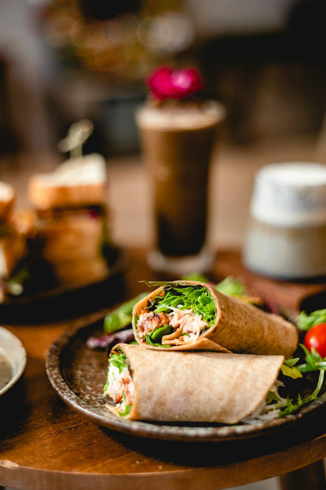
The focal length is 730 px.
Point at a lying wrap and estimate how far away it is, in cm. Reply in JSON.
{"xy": [195, 385], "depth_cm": 45.4}
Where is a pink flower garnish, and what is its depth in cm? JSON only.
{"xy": [174, 83], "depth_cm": 65.2}
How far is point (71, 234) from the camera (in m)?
0.676
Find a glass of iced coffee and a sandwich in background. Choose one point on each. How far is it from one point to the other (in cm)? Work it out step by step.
Glass of iced coffee: pixel (180, 177), depth ≈ 67.4 cm
Sandwich in background: pixel (73, 219), depth ≈ 68.5 cm
Offset in the image plane ≈ 10.7 cm
Depth offset = 68.5 − 67.4 = 1.1 cm
Total distance = √(offset in the image plane² + depth offset²) = √(10.7² + 1.1²) = 10.8 cm
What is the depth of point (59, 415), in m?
0.484
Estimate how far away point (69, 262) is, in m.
0.685
